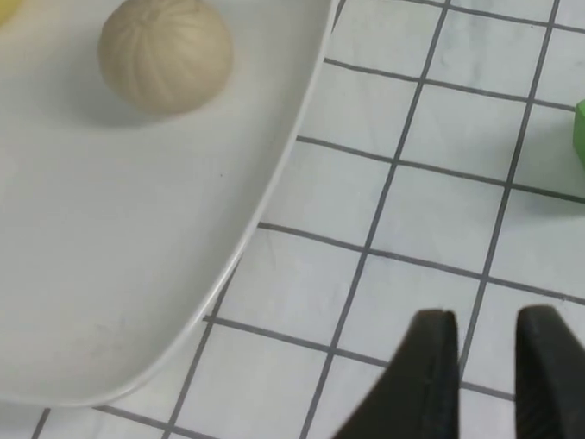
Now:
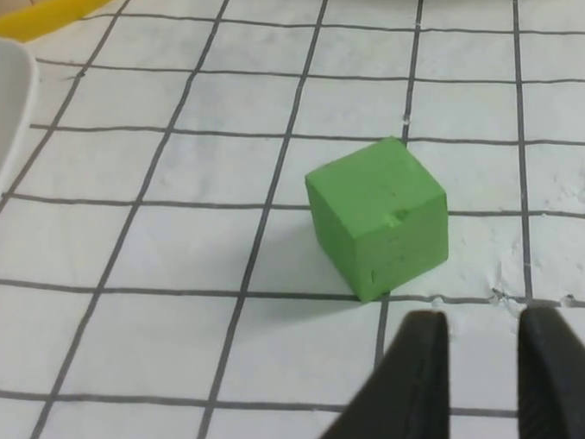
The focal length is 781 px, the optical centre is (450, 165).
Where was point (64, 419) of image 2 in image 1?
[376, 270]
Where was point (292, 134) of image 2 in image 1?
[554, 23]
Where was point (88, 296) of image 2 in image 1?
[387, 165]
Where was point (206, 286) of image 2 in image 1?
[479, 172]
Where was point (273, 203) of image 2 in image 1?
[535, 97]
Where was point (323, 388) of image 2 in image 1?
[572, 282]
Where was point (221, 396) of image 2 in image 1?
[492, 273]
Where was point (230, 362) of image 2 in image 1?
[499, 246]
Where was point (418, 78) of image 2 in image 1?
out of view
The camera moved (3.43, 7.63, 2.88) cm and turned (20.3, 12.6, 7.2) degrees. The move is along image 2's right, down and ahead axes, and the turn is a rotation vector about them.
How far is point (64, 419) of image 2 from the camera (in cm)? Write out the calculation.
Match in image 1: (376, 270)
Lens distortion: small
With the camera's turn undone = (376, 270) rotated by (-20.3, -12.6, -7.2) degrees = (209, 616)
Shift in y = 616 - 419 = 197 px
Pixels from centre = 616 - 165 = 451 px
Depth = (focal length * move down - pixels from centre * move ahead) / shift = (781 * 7.63 - 451 * 2.88) / 197 = (5959.03 - 1298.88) / 197 = 4660.15 / 197 = 23.7 cm
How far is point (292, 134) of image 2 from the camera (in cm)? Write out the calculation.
Match in image 1: (554, 23)
Lens distortion: small
With the camera's turn undone = (554, 23) rotated by (-20.3, -12.6, -7.2) degrees = (379, 302)
Shift in y = 302 - 134 = 168 px
Pixels from centre = 302 - 165 = 137 px
Depth = (focal length * move down - pixels from centre * move ahead) / shift = (781 * 7.63 - 137 * 2.88) / 168 = (5959.03 - 394.56) / 168 = 5564.47 / 168 = 33.1 cm
